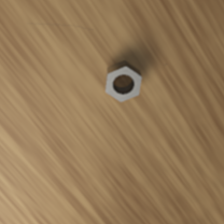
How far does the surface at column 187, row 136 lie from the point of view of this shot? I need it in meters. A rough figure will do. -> 0.26 meters
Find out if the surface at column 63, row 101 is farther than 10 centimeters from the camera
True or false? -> true
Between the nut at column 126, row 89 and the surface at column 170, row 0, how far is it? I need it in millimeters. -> 56 millimeters
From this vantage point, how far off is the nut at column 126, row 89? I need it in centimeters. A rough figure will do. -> 24 centimeters
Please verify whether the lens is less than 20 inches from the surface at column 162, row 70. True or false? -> true
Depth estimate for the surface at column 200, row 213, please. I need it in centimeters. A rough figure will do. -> 29 centimeters
